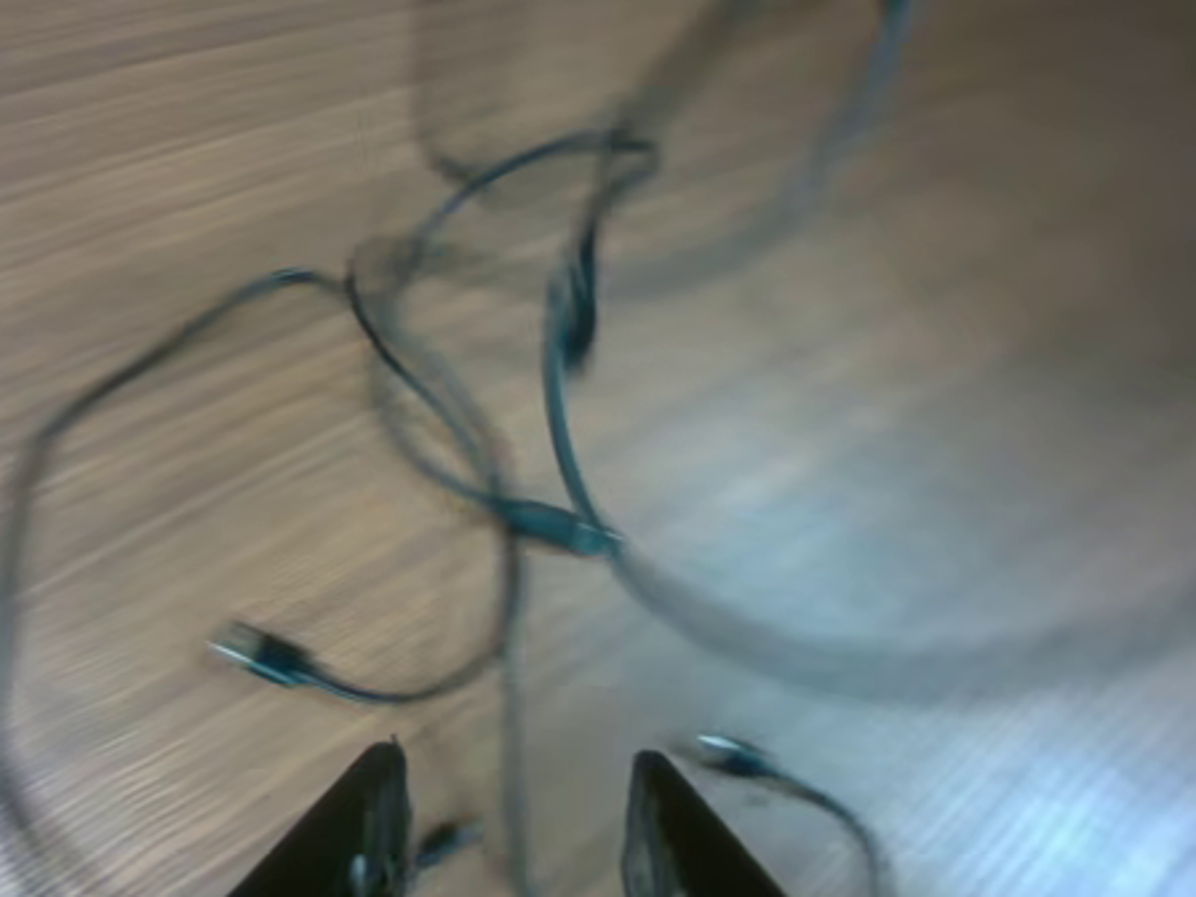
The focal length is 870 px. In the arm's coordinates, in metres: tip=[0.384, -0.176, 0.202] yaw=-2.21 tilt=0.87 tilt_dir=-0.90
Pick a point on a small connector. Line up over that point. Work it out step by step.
Small connector: at (249, 644)
Going straight down, the gripper lands at: (335, 811)
Error right in the picture ≈ -0.034 m
Error up in the picture ≈ 0.054 m
Picture right, in the arm's axes = (cos(yaw), sin(yaw)) = (cos(-2.21), sin(-2.21)) = (-0.597, -0.803)
Picture up, in the arm's axes = (-sin(yaw), cos(yaw)) = (0.803, -0.597)
Move = error right * picture right + error up * picture up = -0.034 * (-0.597, -0.803) + 0.054 * (0.803, -0.597) = (0.064, -0.005) m
New position = tip + move = (0.384, -0.176) + (0.064, -0.005) = (0.448, -0.181) m
Length of the move = sqrt(0.064^2 + (-0.005)^2) = 0.064 m
Lined up before the move (within 0.02 m)? 0.064 >= 0.02, so no
